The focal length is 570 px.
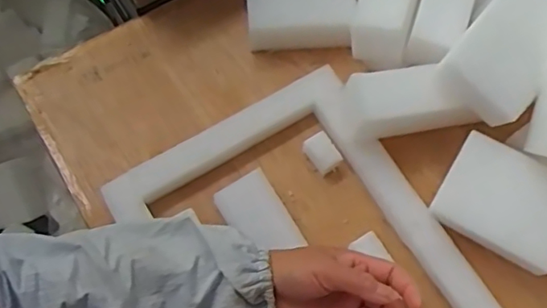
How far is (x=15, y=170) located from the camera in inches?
44.55

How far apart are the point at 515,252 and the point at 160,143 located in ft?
1.16

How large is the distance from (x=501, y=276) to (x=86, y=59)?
469 millimetres

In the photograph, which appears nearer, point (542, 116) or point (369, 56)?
point (542, 116)

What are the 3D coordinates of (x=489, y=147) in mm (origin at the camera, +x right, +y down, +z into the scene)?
(191, -6, 506)

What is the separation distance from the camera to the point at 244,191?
0.53 metres

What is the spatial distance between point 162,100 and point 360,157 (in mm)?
217

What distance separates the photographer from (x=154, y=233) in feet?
1.60

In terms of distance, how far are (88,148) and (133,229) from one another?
127mm

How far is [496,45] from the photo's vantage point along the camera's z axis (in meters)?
0.51

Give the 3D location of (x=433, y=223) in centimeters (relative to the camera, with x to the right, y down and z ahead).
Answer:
(14.9, 6.5, 53.1)

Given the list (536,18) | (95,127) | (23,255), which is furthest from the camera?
(95,127)

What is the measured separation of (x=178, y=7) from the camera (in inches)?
24.78

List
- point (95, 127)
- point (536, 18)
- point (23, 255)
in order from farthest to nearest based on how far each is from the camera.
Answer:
point (95, 127), point (536, 18), point (23, 255)

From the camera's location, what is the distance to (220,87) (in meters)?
0.62

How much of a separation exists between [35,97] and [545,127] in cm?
48.9

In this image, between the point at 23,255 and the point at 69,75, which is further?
the point at 69,75

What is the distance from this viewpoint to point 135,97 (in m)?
0.60

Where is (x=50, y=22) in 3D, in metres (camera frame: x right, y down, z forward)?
(-0.460, -0.269, 1.177)

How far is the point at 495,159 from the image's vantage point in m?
0.50

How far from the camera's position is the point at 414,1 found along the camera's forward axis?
575 millimetres

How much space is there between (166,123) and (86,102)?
3.31 inches
